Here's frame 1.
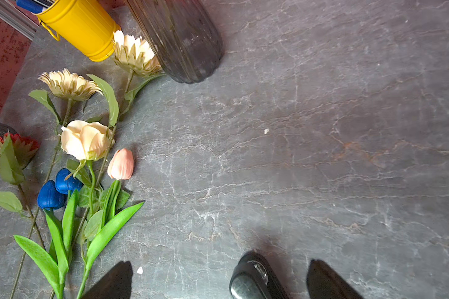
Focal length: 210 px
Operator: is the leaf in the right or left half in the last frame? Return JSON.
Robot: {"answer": "left"}
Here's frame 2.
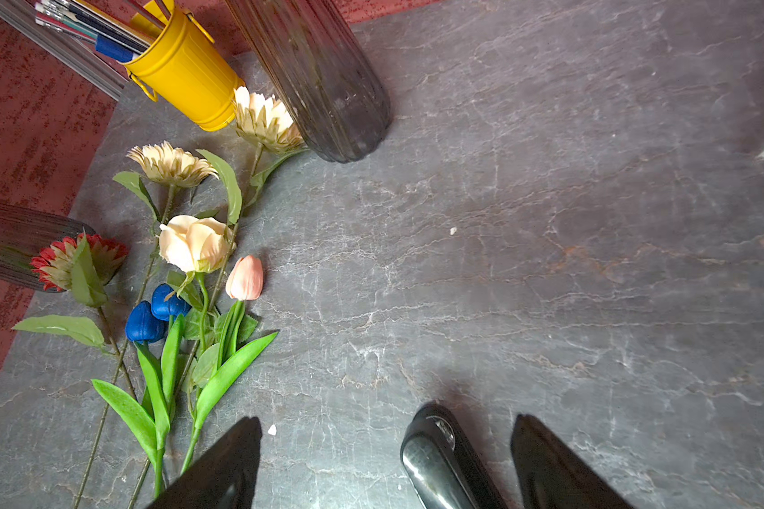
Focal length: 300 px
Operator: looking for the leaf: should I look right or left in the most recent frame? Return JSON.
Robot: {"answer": "left"}
